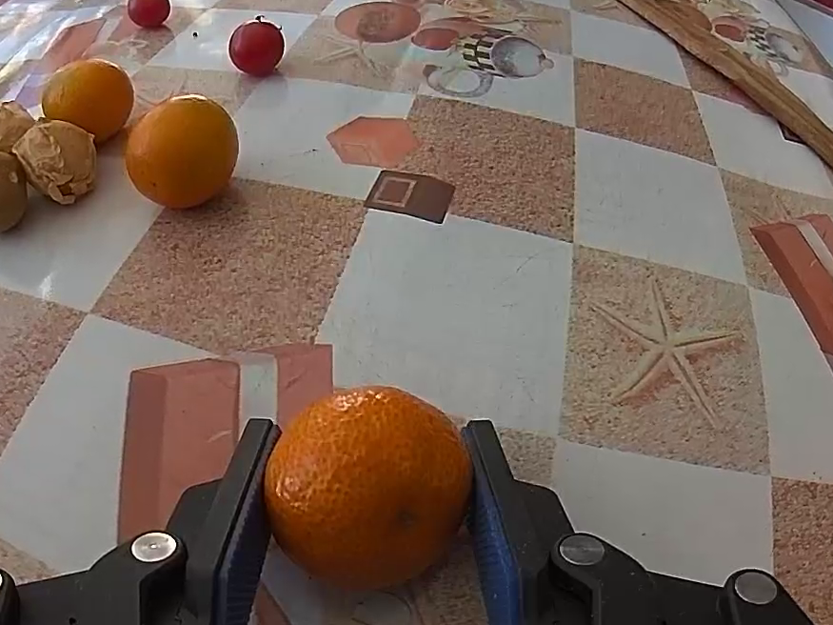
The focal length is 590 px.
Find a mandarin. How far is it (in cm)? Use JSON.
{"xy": [368, 485], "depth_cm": 9.1}
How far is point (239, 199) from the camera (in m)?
0.18
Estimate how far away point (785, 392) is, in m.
0.14
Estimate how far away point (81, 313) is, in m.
0.15
